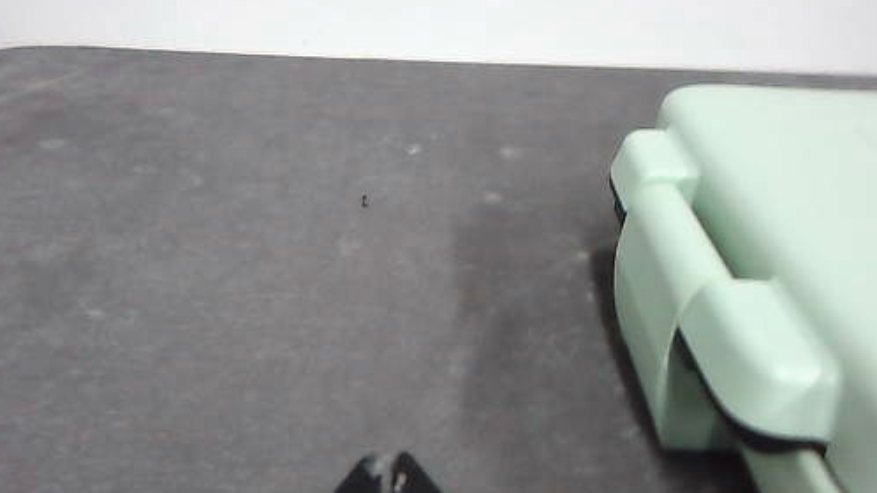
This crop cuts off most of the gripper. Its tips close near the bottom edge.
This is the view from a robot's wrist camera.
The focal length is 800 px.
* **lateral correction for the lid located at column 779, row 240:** Right
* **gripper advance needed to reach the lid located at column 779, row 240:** 14.2 cm
